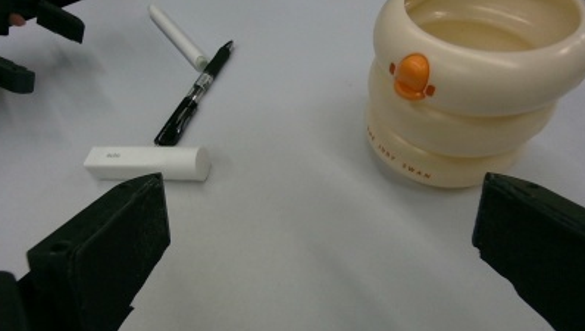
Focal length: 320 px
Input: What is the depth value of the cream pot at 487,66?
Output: 137 mm
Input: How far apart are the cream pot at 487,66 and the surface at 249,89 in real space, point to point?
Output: 195 mm
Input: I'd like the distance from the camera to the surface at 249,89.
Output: 286 mm
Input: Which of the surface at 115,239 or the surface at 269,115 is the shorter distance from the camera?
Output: the surface at 115,239
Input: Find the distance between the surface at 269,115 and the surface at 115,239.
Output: 206 mm
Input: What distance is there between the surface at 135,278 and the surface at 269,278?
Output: 122 mm
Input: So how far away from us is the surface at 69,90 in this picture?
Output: 314 mm
